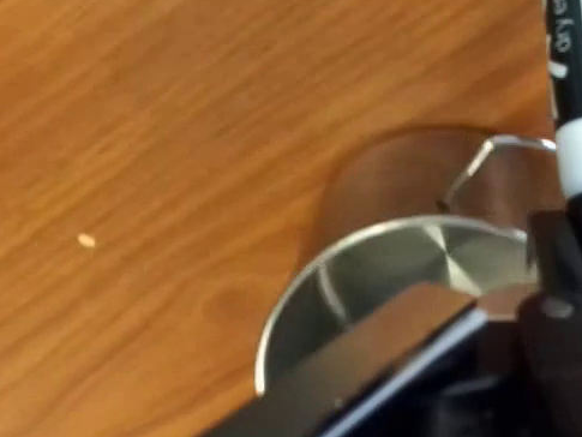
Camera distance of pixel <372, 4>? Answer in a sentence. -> In camera coordinates, pixel <372, 4> has a depth of 0.259 m.
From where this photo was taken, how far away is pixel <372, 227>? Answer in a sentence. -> By my estimate, pixel <372, 227> is 0.221 m from the camera.
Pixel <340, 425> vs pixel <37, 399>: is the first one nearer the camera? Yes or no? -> Yes
